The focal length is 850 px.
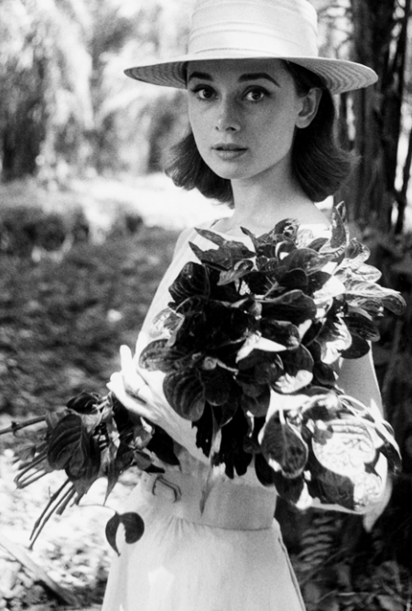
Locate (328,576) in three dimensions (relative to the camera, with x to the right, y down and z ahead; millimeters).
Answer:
(418, 927, 2914)

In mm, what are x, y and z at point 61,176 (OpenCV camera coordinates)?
(-1596, -1429, 9344)

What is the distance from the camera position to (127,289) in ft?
21.7

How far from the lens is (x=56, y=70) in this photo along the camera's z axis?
8.37 meters

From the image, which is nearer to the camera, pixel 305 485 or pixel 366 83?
pixel 305 485

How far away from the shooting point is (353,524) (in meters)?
2.94

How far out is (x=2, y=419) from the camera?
170 inches

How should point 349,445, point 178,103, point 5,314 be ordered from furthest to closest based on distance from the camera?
1. point 178,103
2. point 5,314
3. point 349,445

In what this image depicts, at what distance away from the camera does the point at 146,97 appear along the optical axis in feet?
35.7

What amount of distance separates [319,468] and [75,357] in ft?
13.9

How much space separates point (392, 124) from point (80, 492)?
2044mm

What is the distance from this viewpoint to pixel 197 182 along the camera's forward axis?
203cm

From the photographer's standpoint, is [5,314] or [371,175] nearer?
[371,175]

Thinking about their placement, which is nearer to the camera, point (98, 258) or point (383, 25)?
point (383, 25)

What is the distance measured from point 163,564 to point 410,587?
1.55 meters

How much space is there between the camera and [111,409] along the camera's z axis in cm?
140

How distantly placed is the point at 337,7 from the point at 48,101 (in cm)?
604

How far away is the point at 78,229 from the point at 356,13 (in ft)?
18.1

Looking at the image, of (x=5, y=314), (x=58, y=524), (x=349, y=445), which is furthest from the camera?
(x=5, y=314)

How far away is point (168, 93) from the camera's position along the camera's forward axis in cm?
1089

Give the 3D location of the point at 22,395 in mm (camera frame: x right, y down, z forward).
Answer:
(-1015, 496, 4685)

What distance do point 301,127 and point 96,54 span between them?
379 inches

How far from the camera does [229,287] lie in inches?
48.1
